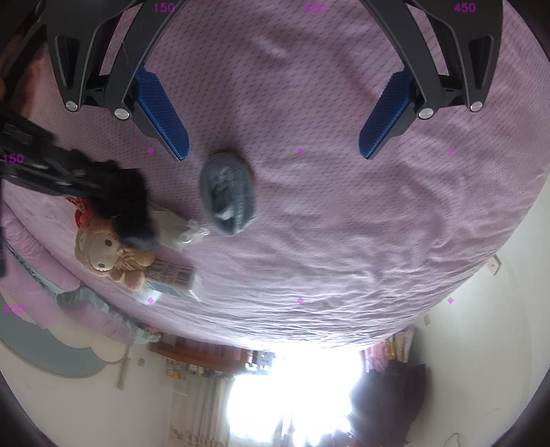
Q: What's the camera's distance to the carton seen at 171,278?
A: 28.3 centimeters
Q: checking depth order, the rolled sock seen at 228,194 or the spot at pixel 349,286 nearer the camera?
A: The rolled sock seen at 228,194
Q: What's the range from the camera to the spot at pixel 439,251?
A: 20.9 centimeters
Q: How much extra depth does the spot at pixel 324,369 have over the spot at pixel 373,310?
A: 158.6 centimeters
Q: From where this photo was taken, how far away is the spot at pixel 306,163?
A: 15.2 centimeters
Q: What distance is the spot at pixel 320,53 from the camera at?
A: 9.3 centimeters
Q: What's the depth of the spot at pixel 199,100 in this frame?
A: 12.1 centimeters
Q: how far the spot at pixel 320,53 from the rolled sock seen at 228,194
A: 10.9 centimeters
